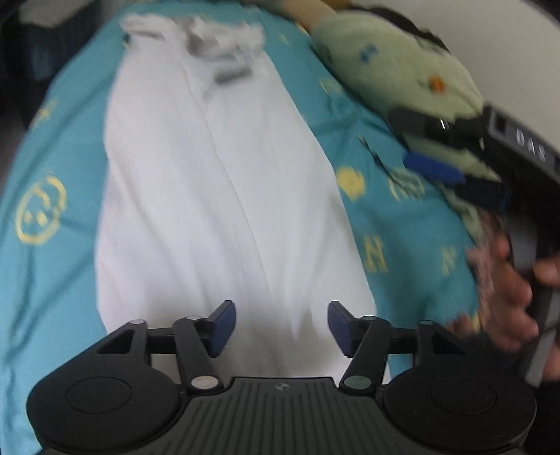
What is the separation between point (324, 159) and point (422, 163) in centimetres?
12.2

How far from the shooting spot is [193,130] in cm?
24.1

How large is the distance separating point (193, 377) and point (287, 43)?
0.65m

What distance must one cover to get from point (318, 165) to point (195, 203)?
0.14 meters

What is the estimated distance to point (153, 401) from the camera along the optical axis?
4.8cm

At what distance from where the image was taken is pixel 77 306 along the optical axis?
15.1 cm

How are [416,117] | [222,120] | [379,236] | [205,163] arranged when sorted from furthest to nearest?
[379,236] → [222,120] → [205,163] → [416,117]

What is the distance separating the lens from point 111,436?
34 mm

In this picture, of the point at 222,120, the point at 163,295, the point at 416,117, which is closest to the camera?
the point at 416,117

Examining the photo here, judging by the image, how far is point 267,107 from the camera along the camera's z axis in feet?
0.99

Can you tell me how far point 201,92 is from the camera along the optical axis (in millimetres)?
268

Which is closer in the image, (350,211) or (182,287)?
(182,287)

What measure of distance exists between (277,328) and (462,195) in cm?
18.5

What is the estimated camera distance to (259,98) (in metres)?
0.31

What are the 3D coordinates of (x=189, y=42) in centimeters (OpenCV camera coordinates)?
(-13.7, -29.8, 28.1)

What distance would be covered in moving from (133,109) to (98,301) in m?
0.20

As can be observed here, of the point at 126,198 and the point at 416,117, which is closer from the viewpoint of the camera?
the point at 416,117

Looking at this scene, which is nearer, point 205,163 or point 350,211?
point 205,163

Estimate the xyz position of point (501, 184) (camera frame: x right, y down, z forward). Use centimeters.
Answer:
(17.4, -4.7, 14.8)

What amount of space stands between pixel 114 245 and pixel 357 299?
213 millimetres

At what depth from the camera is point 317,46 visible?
1.634ft

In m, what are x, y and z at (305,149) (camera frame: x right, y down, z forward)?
(0.026, -0.108, 0.283)

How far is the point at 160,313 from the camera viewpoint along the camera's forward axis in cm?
16.8
